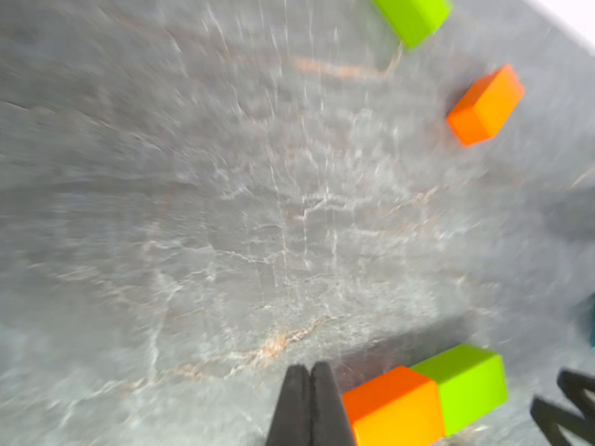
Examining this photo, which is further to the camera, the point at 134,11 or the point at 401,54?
the point at 401,54

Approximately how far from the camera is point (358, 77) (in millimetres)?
229

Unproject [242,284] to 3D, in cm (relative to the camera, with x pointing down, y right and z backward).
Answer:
(3.1, -3.0, -18.2)

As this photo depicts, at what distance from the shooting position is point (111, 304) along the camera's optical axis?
15.5cm

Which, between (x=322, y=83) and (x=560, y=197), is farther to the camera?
(x=560, y=197)

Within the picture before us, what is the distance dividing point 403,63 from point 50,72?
232mm

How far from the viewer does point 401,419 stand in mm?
182

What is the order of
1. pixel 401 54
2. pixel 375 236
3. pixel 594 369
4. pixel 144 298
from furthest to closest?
pixel 594 369 > pixel 401 54 > pixel 375 236 > pixel 144 298

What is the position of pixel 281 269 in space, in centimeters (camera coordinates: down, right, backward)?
(2.5, -0.9, -19.2)

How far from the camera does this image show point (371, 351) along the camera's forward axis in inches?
8.40

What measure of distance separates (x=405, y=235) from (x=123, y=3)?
0.720 feet

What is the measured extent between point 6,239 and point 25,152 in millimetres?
37

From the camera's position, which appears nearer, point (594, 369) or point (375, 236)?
point (375, 236)

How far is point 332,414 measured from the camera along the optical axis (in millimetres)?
77

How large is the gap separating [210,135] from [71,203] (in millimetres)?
74

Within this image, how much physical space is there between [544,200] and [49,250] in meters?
0.393

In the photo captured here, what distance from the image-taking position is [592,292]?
0.332m

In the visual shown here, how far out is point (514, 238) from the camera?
0.287 m

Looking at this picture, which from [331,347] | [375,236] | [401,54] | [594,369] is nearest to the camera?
[331,347]

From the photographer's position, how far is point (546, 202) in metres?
0.314

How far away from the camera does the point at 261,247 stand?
18.8cm

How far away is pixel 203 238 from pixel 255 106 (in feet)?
0.267

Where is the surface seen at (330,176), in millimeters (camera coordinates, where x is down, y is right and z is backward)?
(-30, 22, -212)
